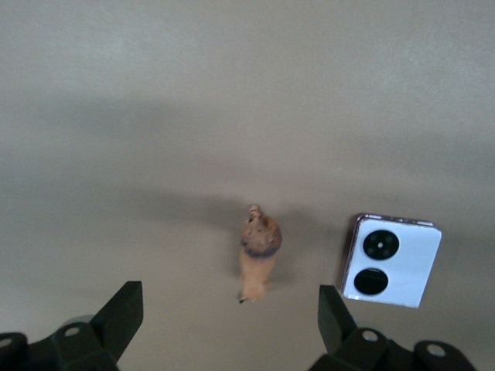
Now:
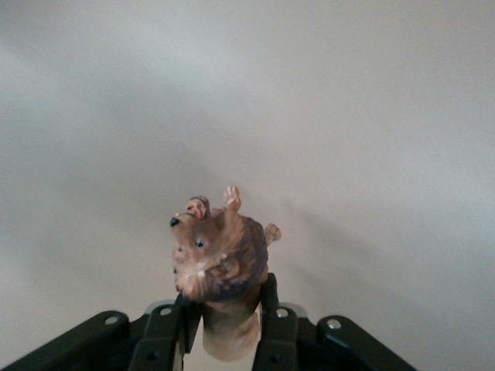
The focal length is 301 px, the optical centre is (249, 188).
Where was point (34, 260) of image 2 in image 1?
out of view
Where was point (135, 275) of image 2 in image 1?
[52, 172]
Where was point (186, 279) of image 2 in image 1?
moved
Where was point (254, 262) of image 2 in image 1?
moved
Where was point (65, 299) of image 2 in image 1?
[7, 225]
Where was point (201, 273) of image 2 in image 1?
moved
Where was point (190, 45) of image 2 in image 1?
out of view
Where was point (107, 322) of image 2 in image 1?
on the gripper
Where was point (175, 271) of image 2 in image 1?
moved
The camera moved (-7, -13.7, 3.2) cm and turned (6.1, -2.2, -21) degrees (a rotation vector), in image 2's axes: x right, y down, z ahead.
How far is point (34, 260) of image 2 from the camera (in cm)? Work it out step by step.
Same point in image 1: out of view, so can't triangulate
Depth ~ 31.3 cm
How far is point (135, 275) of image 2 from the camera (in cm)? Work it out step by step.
Same point in image 1: (52, 172)
Lens distortion: small
Corrected for the turn = (52, 172) rotated by (-6.1, 2.2, 21) degrees = (82, 138)
Disparity in y = 138 - 275 = -137 px
Pixels from centre = 138 - 188 = -50 px
Depth = (focal length * move down - pixels from centre * move ahead) / disparity = (301 * (-13.7) - (-50) * 3.2) / (-137) = (-4123.7 - (-160)) / (-137) = -3963.7 / (-137) = 28.9 cm
